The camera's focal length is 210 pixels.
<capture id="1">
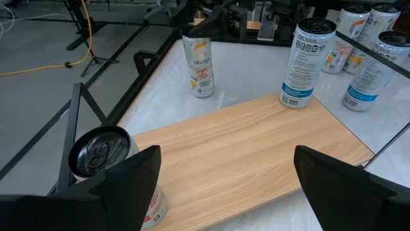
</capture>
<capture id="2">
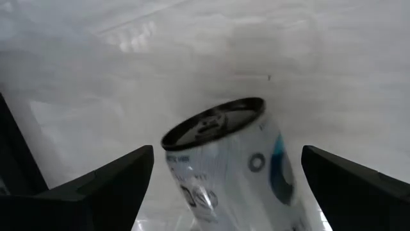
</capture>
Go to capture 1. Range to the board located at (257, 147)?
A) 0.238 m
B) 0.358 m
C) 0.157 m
B
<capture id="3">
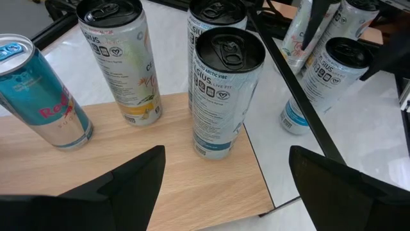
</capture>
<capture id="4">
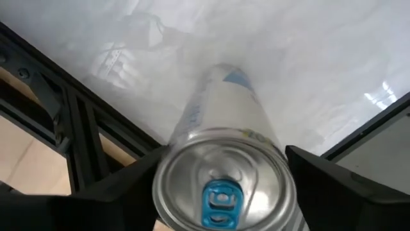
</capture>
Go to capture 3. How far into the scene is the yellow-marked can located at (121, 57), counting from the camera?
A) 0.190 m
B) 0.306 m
A
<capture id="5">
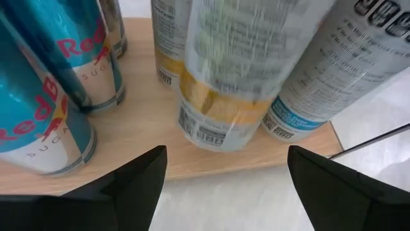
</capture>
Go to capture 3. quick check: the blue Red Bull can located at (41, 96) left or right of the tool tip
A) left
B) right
A
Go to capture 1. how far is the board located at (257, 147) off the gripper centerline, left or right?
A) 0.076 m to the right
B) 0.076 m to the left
A
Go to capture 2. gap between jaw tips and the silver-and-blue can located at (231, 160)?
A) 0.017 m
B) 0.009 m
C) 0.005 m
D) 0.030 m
D
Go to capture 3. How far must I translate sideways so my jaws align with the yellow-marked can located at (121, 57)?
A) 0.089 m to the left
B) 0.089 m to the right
A
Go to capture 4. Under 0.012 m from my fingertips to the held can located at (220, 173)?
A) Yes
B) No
B
